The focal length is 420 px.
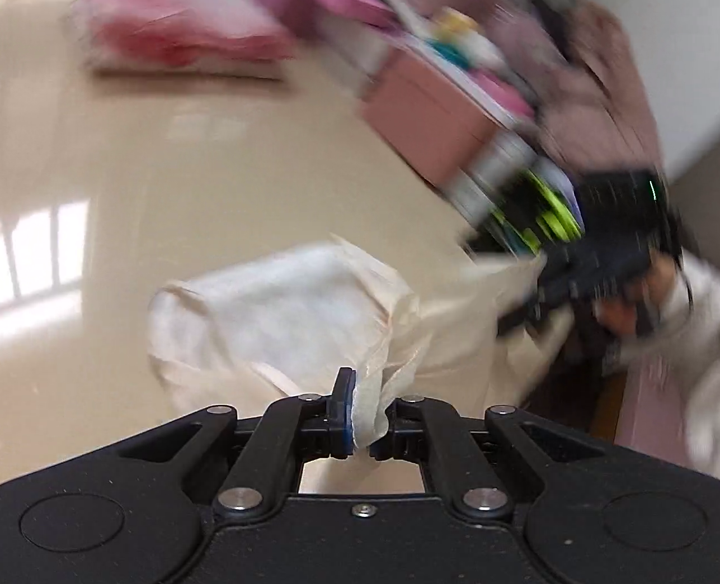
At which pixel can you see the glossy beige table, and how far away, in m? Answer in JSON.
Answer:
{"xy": [71, 176], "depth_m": 0.258}

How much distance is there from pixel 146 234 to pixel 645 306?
0.41 metres

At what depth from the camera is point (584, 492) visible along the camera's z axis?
0.183 ft

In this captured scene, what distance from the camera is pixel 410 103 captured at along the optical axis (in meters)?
0.54

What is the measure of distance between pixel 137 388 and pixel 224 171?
221 millimetres

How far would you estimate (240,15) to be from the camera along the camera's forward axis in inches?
17.71

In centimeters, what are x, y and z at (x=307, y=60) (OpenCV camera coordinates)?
(-8.8, -38.9, 62.1)

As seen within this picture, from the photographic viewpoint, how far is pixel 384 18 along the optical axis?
59.8 cm

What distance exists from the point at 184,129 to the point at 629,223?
0.42 m

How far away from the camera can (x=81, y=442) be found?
0.580 feet

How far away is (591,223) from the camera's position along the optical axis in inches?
13.38

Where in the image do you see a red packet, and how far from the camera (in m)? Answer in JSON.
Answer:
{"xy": [172, 36], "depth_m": 0.354}

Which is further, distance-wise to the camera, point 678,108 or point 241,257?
point 678,108

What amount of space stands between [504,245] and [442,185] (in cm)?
12.5

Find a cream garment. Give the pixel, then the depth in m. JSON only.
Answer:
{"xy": [296, 311], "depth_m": 0.314}

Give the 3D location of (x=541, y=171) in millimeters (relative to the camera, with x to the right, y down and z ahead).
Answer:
(319, -210, 662)

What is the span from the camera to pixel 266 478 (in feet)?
0.21

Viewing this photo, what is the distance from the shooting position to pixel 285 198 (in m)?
0.39

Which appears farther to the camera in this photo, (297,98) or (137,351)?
(297,98)

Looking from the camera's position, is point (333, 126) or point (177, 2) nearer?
point (177, 2)
